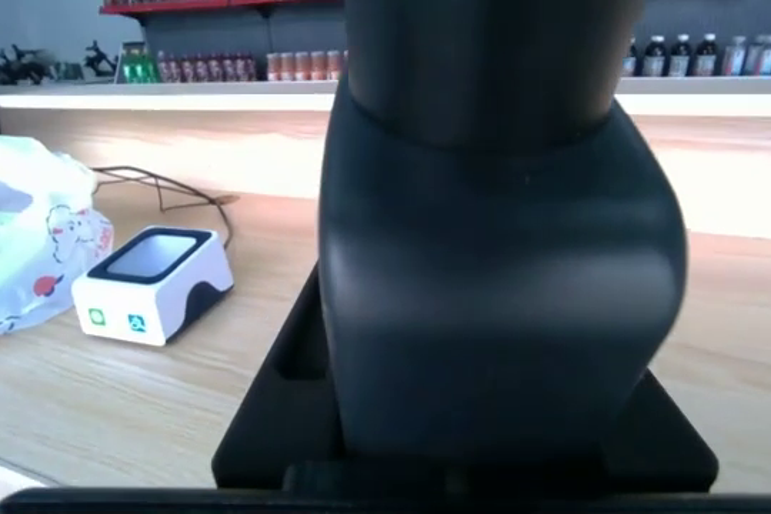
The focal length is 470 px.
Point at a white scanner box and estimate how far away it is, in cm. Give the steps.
Location: (163, 279)
Edges: (90, 333), (218, 240)
Size in the image = √((218 − 90)² + (333 − 240)²) = 158 px
Actual size ≈ 14.4 cm
Distance from the camera = focal length × actual size ÷ size in the image = 470 × 14.4 ÷ 158 = 42.8 cm
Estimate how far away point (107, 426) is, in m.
0.349
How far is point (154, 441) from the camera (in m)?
0.333
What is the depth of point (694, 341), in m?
0.395
